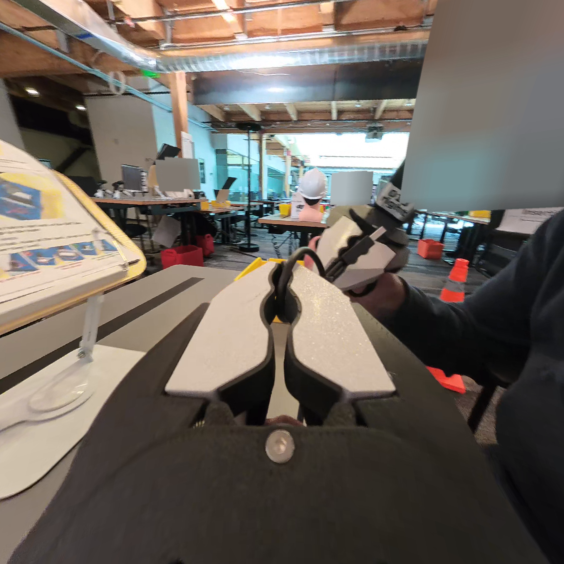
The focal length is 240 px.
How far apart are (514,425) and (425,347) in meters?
0.128

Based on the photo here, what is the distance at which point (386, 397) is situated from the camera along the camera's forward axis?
62 millimetres

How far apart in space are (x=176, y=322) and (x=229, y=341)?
52.9 centimetres

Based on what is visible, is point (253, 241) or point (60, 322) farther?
point (253, 241)

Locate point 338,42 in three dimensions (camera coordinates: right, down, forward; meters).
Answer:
(0.718, -3.047, 3.006)

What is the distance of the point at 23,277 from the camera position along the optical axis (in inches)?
10.43

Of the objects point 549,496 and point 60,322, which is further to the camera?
point 60,322

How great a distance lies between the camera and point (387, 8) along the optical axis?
299.7 cm

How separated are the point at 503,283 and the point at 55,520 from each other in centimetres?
48.4

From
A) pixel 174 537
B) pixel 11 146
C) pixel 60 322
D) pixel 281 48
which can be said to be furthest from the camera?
pixel 281 48

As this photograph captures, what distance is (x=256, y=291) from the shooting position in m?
0.100

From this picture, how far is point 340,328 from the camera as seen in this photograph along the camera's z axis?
3.24 inches

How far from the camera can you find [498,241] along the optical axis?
2200 millimetres

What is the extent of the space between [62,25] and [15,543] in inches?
178.00

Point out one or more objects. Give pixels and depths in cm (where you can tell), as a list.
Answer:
- cable (300, 253)
- stand (55, 238): 32.4 cm
- plug (375, 235): 16.4 cm

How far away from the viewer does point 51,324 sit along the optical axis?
0.520 meters

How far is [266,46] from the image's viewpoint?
3193mm

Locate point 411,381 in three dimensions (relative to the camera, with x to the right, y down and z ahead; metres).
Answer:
(0.036, 0.027, 0.065)
